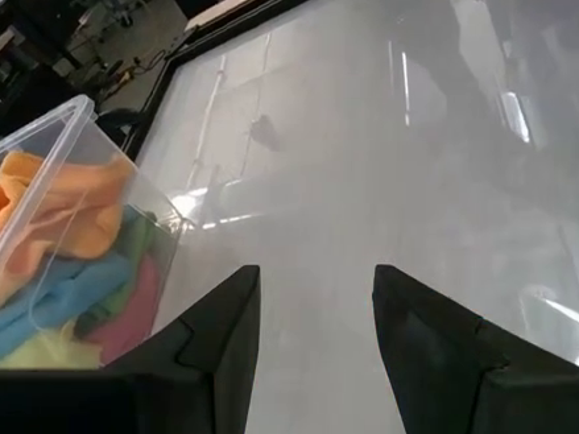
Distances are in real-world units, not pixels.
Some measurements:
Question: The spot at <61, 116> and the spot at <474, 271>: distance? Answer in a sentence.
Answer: The distance is about 35.1 centimeters.

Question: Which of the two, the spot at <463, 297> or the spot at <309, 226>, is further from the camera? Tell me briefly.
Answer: The spot at <309, 226>.

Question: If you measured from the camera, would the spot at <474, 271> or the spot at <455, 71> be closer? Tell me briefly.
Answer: the spot at <474, 271>

